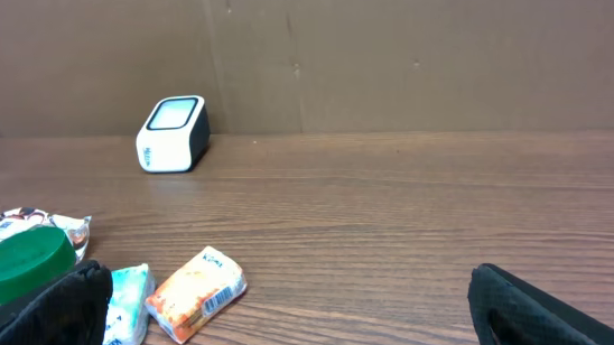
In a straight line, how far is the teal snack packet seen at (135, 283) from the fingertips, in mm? Close to 280 mm.
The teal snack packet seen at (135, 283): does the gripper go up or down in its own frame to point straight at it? Move the gripper down.
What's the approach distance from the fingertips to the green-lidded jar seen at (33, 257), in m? 0.148 m along the approach axis.
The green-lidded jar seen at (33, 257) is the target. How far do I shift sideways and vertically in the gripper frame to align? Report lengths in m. You'd move 0.208 m left and 0.125 m down.
